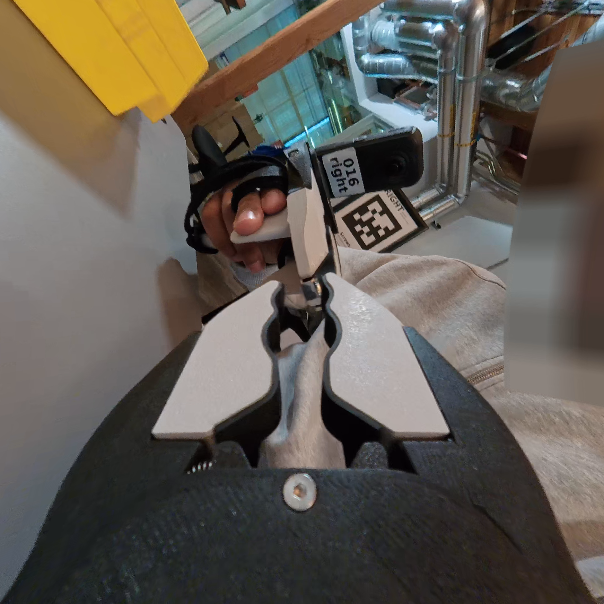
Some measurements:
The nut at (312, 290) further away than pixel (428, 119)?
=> no
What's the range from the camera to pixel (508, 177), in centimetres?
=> The camera is 281.1cm from pixel (508, 177).
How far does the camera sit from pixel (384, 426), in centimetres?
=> Roughly 6.4cm.
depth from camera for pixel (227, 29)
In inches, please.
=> Its depth is about 174.3in.
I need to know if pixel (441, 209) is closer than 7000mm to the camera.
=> yes
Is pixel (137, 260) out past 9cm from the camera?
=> yes
